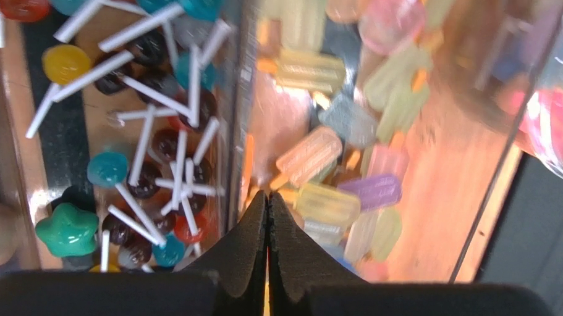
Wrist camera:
Check whether the distance from the camera to the spot at pixel <13, 191> is below 10 cm. Yes or no?
No.
Between the spot at pixel <552, 253> and the spot at pixel <122, 129>, which is nearer the lens? Answer in a sentence.
The closer one is the spot at pixel <122, 129>.
If you measured straight from the spot at pixel <509, 149> to the spot at pixel <361, 18> with a ruler, what would you get? Tell me briefly.
Around 10.9 cm.
camera to the spot at pixel <428, 145> distance pls
Answer in a sentence.
The depth is 19.3 cm.
Say the depth of the spot at pixel <361, 18>. Answer in a sentence.
It's about 15.5 cm away.
what's the real distance the spot at pixel <2, 243> to the spot at pixel <552, 253>
Tell me briefly.
Estimated: 29.0 cm.
distance camera the spot at pixel <509, 149>
Tell me briefly.
20.5 cm or so.
